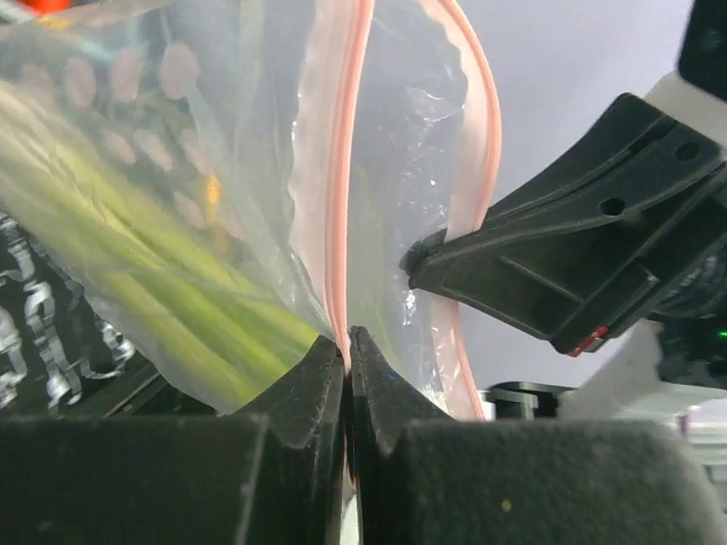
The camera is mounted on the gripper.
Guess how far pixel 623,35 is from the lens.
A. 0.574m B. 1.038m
A
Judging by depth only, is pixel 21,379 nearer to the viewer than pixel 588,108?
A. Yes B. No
A
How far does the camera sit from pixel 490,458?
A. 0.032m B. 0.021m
A
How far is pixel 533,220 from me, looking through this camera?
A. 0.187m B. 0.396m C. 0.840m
A
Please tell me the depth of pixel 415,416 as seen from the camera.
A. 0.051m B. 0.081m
B
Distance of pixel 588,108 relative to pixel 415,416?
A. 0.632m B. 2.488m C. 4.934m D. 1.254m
A
